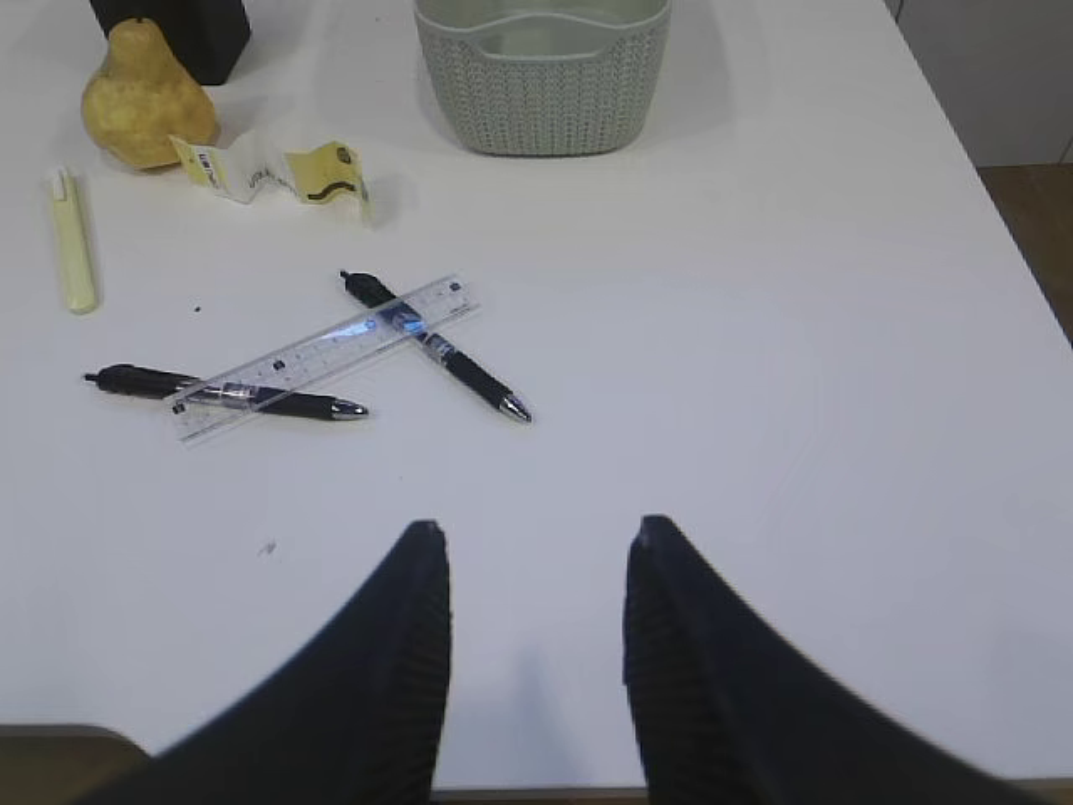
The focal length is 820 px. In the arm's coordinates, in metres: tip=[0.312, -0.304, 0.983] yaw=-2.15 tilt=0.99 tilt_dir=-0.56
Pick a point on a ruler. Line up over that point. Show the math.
Ruler: pixel (292, 368)
Where the gripper would land: (545, 755)
Offset right in the image ~ -0.122 m
Offset up in the image ~ 0.179 m
Image right, in the arm's axes = (cos(yaw), sin(yaw)) = (cos(-2.15), sin(-2.15)) = (-0.547, -0.837)
Image up, in the arm's axes = (-sin(yaw), cos(yaw)) = (0.837, -0.547)
Move = offset right * image right + offset up * image up = -0.122 * (-0.547, -0.837) + 0.179 * (0.837, -0.547) = (0.217, 0.004) m
Target = tip + move = (0.312, -0.304) + (0.217, 0.004) = (0.529, -0.300) m
Distance to move = sqrt(0.217**2 + 0.004**2) = 0.217 m
Lined up to begin with (within 0.02 m)? 0.217 >= 0.02, so no
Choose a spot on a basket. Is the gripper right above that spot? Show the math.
Basket: pixel (533, 76)
Where the gripper would land: (545, 755)
Offset right in the image ~ 0.002 m
Offset up in the image ~ 0.346 m
Image right, in the arm's axes = (cos(yaw), sin(yaw)) = (cos(-2.15), sin(-2.15)) = (-0.547, -0.837)
Image up, in the arm's axes = (-sin(yaw), cos(yaw)) = (0.837, -0.547)
Move = offset right * image right + offset up * image up = 0.002 * (-0.547, -0.837) + 0.346 * (0.837, -0.547) = (0.289, -0.191) m
Target = tip + move = (0.312, -0.304) + (0.289, -0.191) = (0.601, -0.495) m
Distance to move = sqrt(0.289**2 + (-0.191)**2) = 0.346 m
Lined up (within 0.02 m)? 0.346 >= 0.02, so no
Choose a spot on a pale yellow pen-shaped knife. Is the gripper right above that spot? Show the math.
Pale yellow pen-shaped knife: pixel (76, 267)
Where the gripper would land: (545, 755)
Offset right in the image ~ -0.260 m
Offset up in the image ~ 0.262 m
Image right, in the arm's axes = (cos(yaw), sin(yaw)) = (cos(-2.15), sin(-2.15)) = (-0.547, -0.837)
Image up, in the arm's axes = (-sin(yaw), cos(yaw)) = (0.837, -0.547)
Move = offset right * image right + offset up * image up = -0.260 * (-0.547, -0.837) + 0.262 * (0.837, -0.547) = (0.362, 0.074) m
Target = tip + move = (0.312, -0.304) + (0.362, 0.074) = (0.674, -0.230) m
Distance to move = sqrt(0.362**2 + 0.074**2) = 0.369 m
Lined up (within 0.02 m)? 0.369 >= 0.02, so no
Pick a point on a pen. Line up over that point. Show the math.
Pen: pixel (366, 289)
Where the gripper would land: (545, 755)
Offset right in the image ~ -0.091 m
Offset up in the image ~ 0.233 m
Image right, in the arm's axes = (cos(yaw), sin(yaw)) = (cos(-2.15), sin(-2.15)) = (-0.547, -0.837)
Image up, in the arm's axes = (-sin(yaw), cos(yaw)) = (0.837, -0.547)
Move = offset right * image right + offset up * image up = -0.091 * (-0.547, -0.837) + 0.233 * (0.837, -0.547) = (0.245, -0.051) m
Target = tip + move = (0.312, -0.304) + (0.245, -0.051) = (0.557, -0.355) m
Distance to move = sqrt(0.245**2 + (-0.051)**2) = 0.250 m
Lined up to begin with (within 0.02 m)? 0.250 >= 0.02, so no
